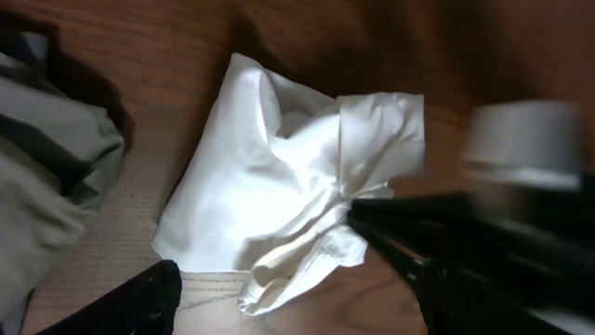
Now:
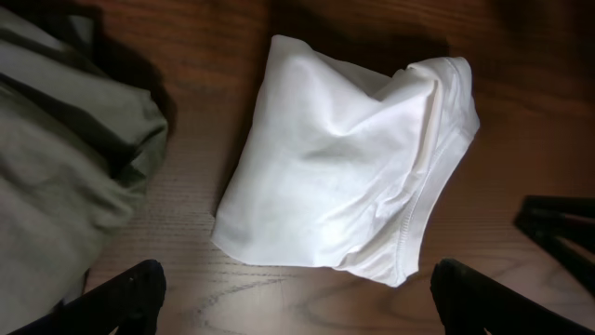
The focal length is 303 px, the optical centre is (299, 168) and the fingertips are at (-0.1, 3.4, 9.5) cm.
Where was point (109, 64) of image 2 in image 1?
[63, 81]
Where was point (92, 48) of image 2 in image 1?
[46, 65]
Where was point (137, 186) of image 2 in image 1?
[89, 203]
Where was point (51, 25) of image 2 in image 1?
[3, 43]
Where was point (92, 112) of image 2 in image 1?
[44, 129]
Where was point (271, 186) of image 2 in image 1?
[213, 195]
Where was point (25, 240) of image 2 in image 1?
out of view
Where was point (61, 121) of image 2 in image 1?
[9, 138]
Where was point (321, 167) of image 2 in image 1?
[262, 181]
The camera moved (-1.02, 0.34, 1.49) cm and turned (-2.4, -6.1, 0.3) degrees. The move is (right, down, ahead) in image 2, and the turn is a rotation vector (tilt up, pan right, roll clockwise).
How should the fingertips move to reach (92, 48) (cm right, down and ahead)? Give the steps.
Same point in image 1: (46, 65)
Lens distortion: small
With the camera's turn undone = (46, 65) rotated by (2.4, 6.1, -0.3) degrees = (93, 60)
Shift in y = 60 - 48 = 12 px
Pixels from centre = 60 - 168 = -108 px
Depth = (focal length * move down - pixels from centre * move ahead) / shift = (303 * 0.34 - (-108) * 1.49) / 12 = (103.02 - (-160.92)) / 12 = 263.94 / 12 = 22.0 cm
Right of the camera: about -15.2 cm
Down from the camera: about -8.8 cm
From the fingertips = (right, down, depth) - fingertips = (-15.2, -8.8, 22.0) - (-0.1, 3.4, 9.5) = (-15.1, -12.2, 12.5) cm
If I closed now, would that point be between the fingertips? no
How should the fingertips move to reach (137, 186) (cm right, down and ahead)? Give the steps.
Same point in image 1: (89, 203)
Lens distortion: small
With the camera's turn undone = (89, 203) rotated by (2.4, 6.1, -0.3) degrees = (134, 189)
Shift in x = 134 - 137 = -3 px, too small to triangulate
Estimated depth: about 20.5 cm
Right of the camera: about -11.1 cm
Down from the camera: about 1.3 cm
From the fingertips = (right, down, depth) - fingertips = (-11.1, 1.3, 20.5) - (-0.1, 3.4, 9.5) = (-11.0, -2.1, 11.0) cm
If I closed now, would that point be between the fingertips? no
